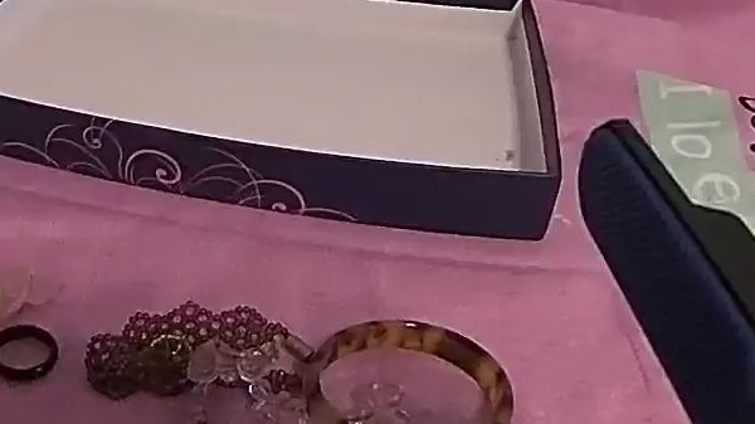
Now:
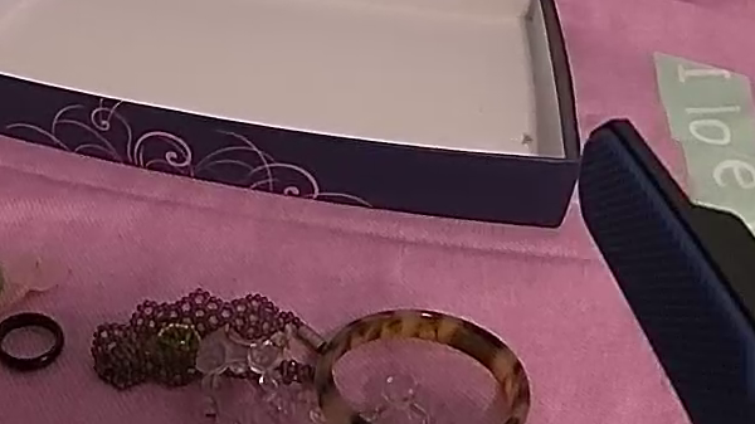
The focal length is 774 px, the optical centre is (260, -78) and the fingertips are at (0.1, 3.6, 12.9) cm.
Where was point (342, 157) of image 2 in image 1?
[329, 174]
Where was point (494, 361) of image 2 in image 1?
[478, 369]
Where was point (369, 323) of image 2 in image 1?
[355, 334]
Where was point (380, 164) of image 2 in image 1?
[366, 180]
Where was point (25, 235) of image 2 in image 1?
[19, 251]
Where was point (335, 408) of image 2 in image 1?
[323, 415]
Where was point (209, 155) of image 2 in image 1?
[198, 172]
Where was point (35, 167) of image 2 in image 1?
[29, 185]
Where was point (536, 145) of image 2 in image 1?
[519, 160]
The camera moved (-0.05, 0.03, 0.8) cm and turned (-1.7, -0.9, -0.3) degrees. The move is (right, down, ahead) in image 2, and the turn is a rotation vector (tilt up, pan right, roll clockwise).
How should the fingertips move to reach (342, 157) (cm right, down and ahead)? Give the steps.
Same point in image 1: (329, 174)
Lens distortion: small
Without the rotation = (329, 174) rotated by (1.7, 0.9, 0.3) degrees = (339, 150)
Shift in y = 150 − 157 = -7 px, too small to triangulate
Depth ≈ 27.1 cm
Right of the camera ≈ 3.0 cm
Down from the camera ≈ 8.6 cm
From the fingertips = (right, down, depth) − fingertips = (3.0, 8.6, 27.1) − (0.1, 3.6, 12.9) = (2.9, 5.0, 14.2) cm
Between the fingers? no
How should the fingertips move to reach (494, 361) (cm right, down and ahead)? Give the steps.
Same point in image 1: (478, 369)
Lens distortion: too large to triangulate
Depth ≈ 19.8 cm
Right of the camera ≈ 7.0 cm
Down from the camera ≈ 13.2 cm
From the fingertips = (right, down, depth) − fingertips = (7.0, 13.2, 19.8) − (0.1, 3.6, 12.9) = (6.9, 9.6, 6.9) cm
Between the fingers? no
